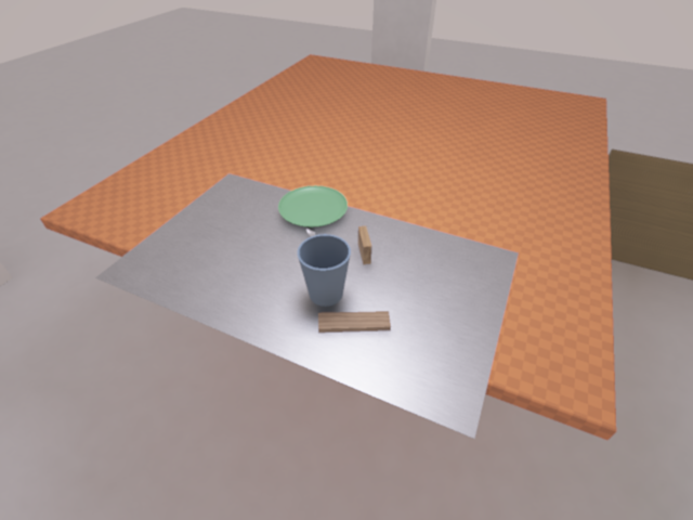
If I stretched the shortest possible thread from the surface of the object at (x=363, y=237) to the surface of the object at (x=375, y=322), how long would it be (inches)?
5 inches
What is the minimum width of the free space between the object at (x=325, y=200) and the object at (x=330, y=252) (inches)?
5 inches
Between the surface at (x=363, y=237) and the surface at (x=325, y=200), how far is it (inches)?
8 inches
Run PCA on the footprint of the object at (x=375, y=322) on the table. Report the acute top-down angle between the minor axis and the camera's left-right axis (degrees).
88°
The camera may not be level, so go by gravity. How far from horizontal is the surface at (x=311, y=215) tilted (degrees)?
0°
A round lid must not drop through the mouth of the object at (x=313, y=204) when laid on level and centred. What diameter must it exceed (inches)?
5 inches
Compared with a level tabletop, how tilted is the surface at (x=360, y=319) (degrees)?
0°
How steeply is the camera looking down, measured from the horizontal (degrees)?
43°
